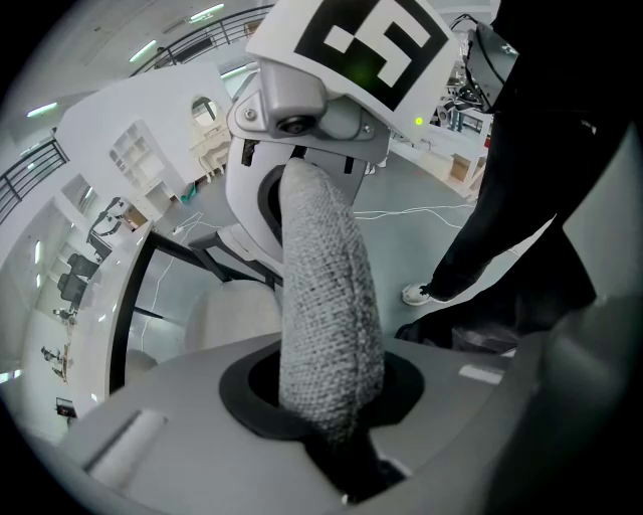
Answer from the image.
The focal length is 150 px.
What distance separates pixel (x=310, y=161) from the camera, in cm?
9.6
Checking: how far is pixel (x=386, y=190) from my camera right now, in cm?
125.9
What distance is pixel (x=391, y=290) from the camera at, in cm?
81.6
